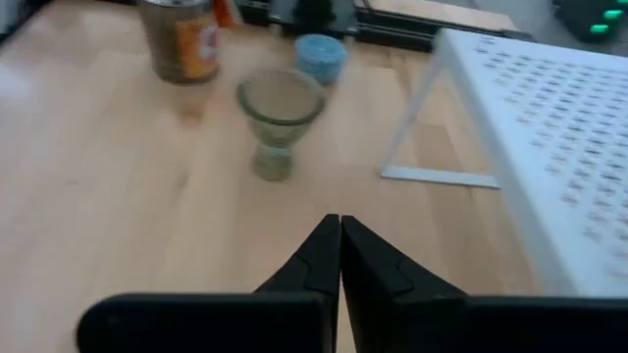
How far is the point at [594, 295] from me, looking through this camera? Give it in metres.
0.107 meters.
Which is at a greater distance from the camera, the point at [38, 178] or the point at [407, 269]?
The point at [38, 178].
Which is the far one, the point at [372, 63] or the point at [89, 250]?
The point at [372, 63].
The point at [574, 163] — depth? Give it in metres.
0.148 meters.
